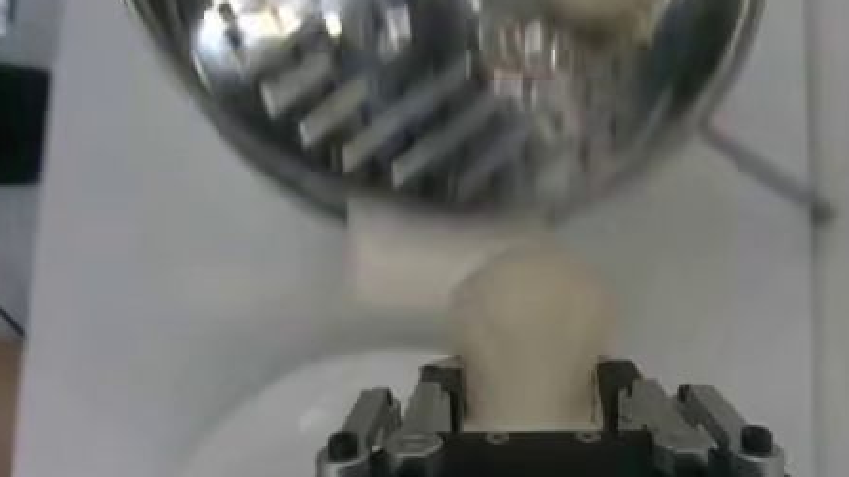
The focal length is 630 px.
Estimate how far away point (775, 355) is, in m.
0.505
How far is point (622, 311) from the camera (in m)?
0.486
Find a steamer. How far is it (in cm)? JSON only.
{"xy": [382, 94], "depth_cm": 32.6}
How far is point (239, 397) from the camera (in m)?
0.433
